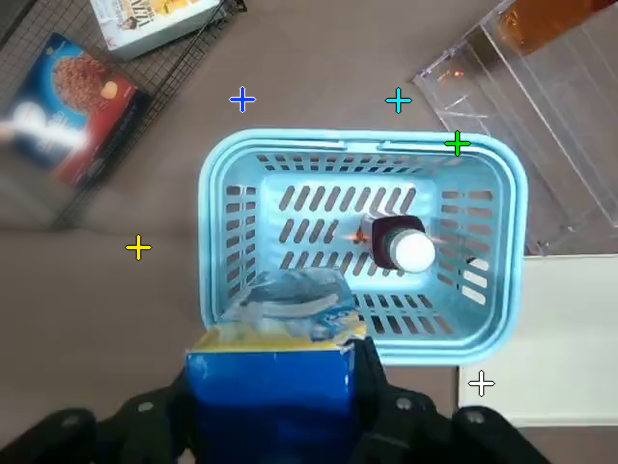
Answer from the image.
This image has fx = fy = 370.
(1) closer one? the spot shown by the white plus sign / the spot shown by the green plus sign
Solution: the spot shown by the green plus sign
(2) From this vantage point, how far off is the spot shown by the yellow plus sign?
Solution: 55.2cm
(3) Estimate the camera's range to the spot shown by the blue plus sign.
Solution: 52.6cm
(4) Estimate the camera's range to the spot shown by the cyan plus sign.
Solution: 52.5cm
